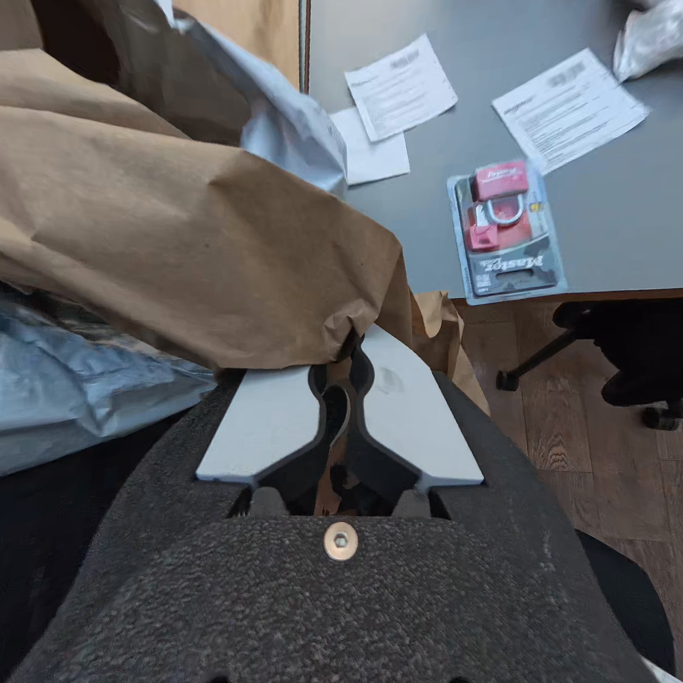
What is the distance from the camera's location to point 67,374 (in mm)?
157

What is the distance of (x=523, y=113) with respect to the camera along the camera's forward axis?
0.973 ft

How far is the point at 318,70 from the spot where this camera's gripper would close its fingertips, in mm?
391

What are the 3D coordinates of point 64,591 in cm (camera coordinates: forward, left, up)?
(14.5, 13.9, -12.6)

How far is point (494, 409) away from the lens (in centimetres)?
91.1

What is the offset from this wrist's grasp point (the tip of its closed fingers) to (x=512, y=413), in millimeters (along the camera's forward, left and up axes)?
(755, -538, -236)

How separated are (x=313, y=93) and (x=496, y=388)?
2.932 feet

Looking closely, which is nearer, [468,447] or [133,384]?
[468,447]

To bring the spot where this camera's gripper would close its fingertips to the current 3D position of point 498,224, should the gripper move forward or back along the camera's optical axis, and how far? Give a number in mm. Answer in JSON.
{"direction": "forward", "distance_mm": 136}

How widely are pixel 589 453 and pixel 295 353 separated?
3.635ft

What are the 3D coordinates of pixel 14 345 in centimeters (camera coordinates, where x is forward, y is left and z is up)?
(14.4, 16.5, -0.2)

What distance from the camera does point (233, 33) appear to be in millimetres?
320

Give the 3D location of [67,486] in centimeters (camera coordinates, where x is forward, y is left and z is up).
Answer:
(16.1, 15.4, -8.2)

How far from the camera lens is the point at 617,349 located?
49.1 centimetres

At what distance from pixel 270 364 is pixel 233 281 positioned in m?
0.027

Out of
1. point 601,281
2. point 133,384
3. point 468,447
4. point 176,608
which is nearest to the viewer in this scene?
point 176,608

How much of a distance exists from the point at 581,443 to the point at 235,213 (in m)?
1.123

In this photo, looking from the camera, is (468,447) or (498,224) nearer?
(468,447)

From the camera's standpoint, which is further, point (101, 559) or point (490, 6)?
point (490, 6)

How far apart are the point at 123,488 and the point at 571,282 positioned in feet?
1.126

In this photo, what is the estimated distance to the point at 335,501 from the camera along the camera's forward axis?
0.965 meters

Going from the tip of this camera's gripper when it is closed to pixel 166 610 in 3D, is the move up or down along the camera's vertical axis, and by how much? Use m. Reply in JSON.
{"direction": "down", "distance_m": 0.048}

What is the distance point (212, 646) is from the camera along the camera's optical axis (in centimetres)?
3.9

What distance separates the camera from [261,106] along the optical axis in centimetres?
21.4

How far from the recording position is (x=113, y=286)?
76 millimetres

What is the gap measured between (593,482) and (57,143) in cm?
119.8

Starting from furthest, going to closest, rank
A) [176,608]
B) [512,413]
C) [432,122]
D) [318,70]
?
1. [512,413]
2. [318,70]
3. [432,122]
4. [176,608]
